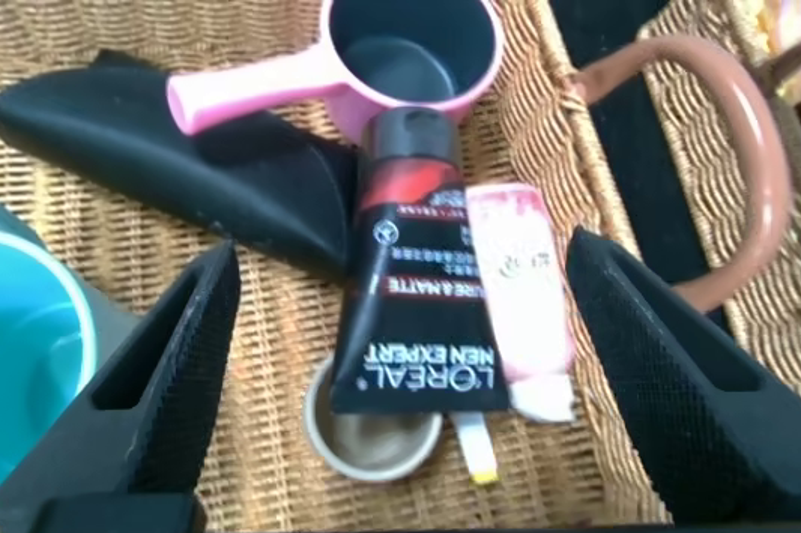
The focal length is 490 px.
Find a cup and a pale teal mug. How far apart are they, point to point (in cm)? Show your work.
Cup: at (374, 448), depth ≈ 19.3 cm
Pale teal mug: at (6, 329), depth ≈ 19.1 cm
Gap in the image plane ≈ 15.4 cm
Depth gap = 19.3 - 19.1 = 0.2 cm
Straight-line distance = √(gap in the image plane² + depth gap²) = √(15.4² + 0.2²) = 15.4 cm
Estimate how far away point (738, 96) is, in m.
0.155
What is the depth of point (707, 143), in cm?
28.0
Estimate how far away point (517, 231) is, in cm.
23.0
